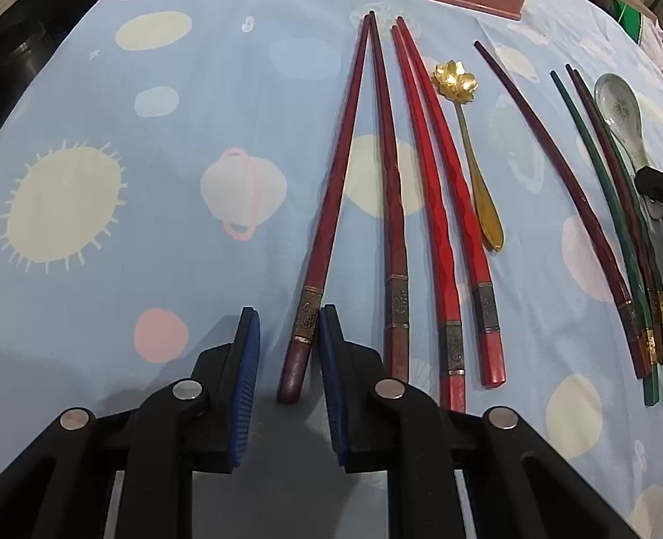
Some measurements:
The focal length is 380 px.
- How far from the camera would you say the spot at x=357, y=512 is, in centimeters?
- 10.5 centimeters
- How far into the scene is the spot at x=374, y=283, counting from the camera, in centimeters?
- 13.8 centimeters
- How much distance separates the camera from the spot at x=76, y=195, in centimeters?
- 13.4 centimeters
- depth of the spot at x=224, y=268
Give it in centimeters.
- 13.2 centimeters
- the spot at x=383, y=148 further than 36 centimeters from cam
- no
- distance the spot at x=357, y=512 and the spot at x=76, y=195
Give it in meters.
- 0.165 meters
